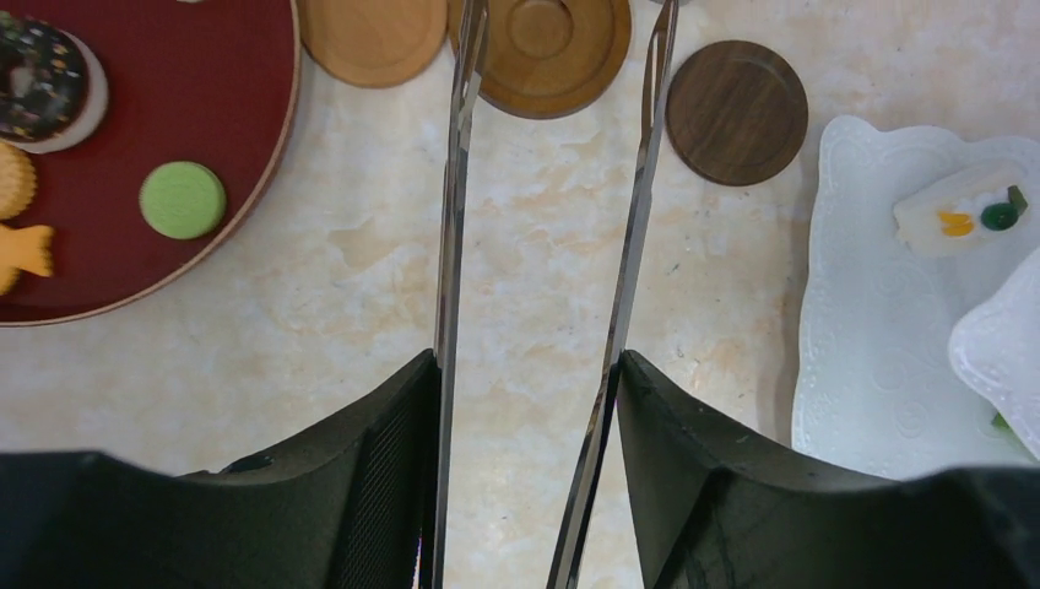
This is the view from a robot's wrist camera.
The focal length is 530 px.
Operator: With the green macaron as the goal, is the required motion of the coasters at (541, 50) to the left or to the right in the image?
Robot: left
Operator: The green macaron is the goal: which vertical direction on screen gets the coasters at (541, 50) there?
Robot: down
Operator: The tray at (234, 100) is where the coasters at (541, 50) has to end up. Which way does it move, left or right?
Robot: left
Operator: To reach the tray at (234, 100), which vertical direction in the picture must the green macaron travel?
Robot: up
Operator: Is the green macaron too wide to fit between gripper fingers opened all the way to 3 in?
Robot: no
